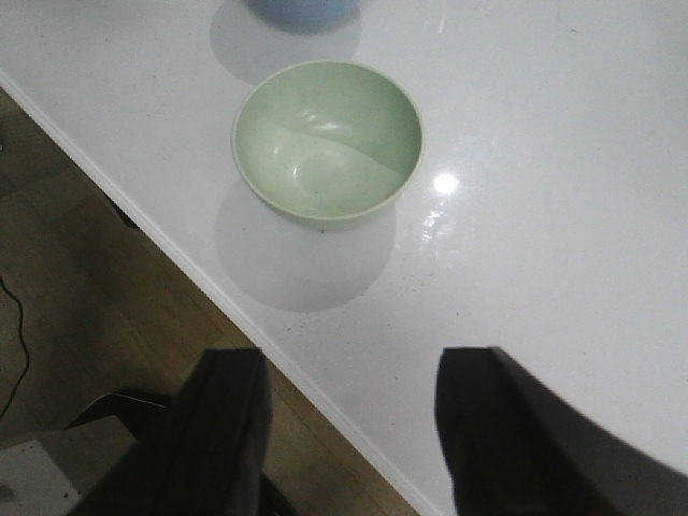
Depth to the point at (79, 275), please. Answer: 115.2 centimetres
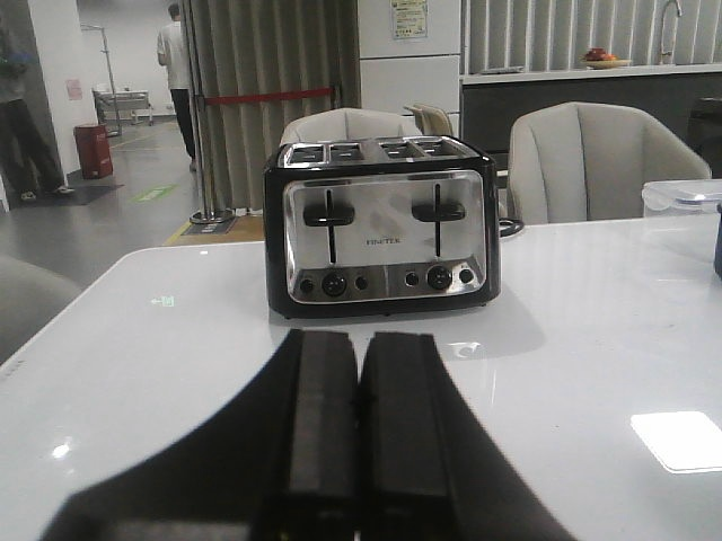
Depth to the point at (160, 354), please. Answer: 57.9 centimetres
